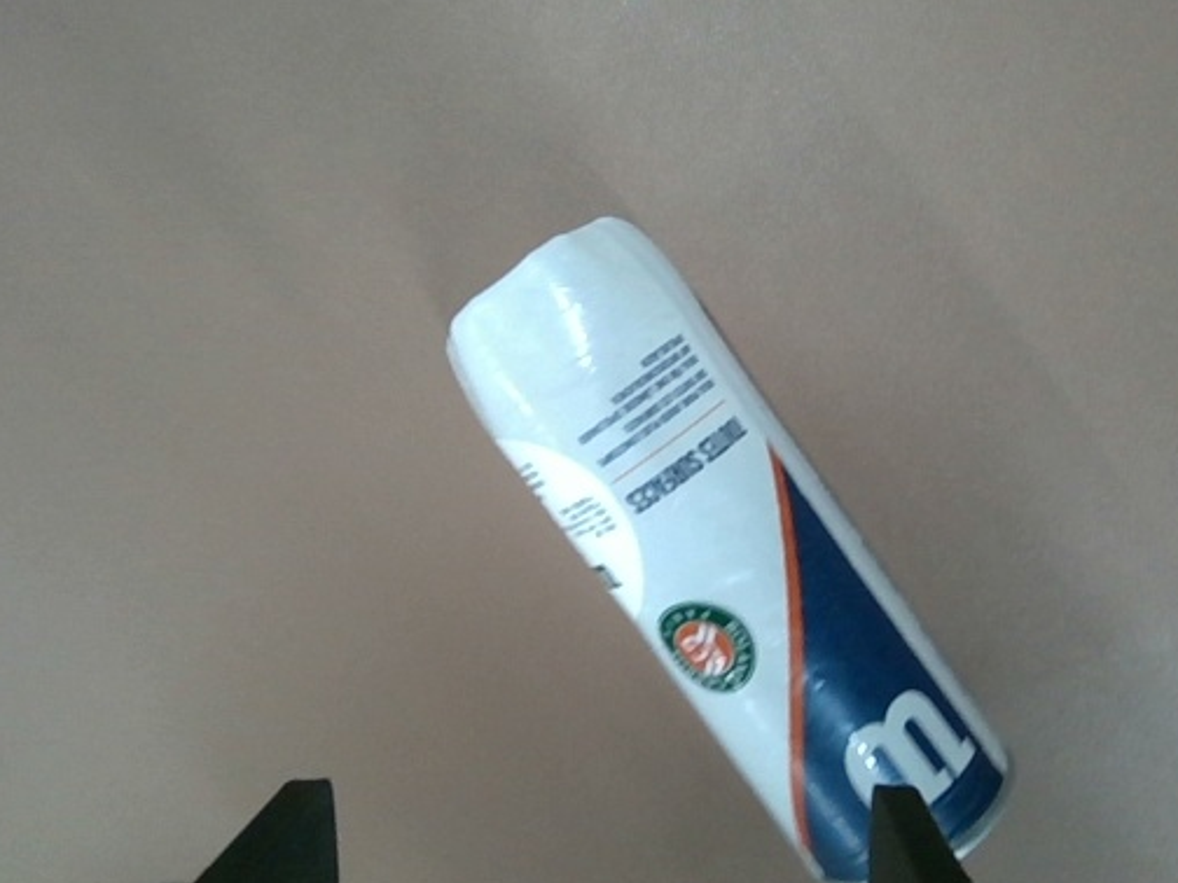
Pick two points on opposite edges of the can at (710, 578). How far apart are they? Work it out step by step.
Actual size ≈ 6.9 cm
Edges: (638, 629), (830, 495)
Apparent size = sqrt((830 - 638)^2 + (629 - 495)^2) = 234 px
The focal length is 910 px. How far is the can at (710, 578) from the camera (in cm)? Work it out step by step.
Distance = focal length * actual size / apparent size = 910 * 6.9 / 234 = 26.8 cm
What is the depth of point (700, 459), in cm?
25.2
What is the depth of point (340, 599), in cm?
35.0
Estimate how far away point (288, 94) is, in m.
0.307
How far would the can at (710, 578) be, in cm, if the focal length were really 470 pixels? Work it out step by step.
Distance = focal length * actual size / apparent size = 470 * 6.9 / 234 = 13.9 cm
